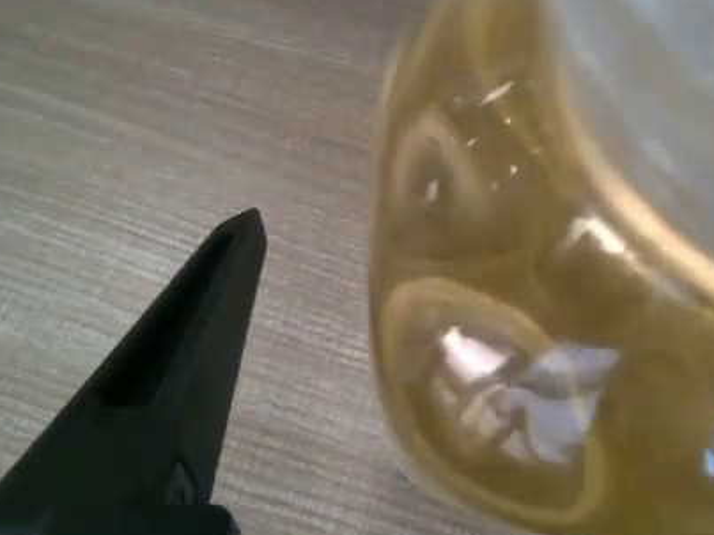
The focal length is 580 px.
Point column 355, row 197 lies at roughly 214 millimeters from the camera.
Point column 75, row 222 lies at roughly 216 millimeters from the camera.
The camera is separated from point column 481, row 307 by 181 millimeters.
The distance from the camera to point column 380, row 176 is 210 millimeters.
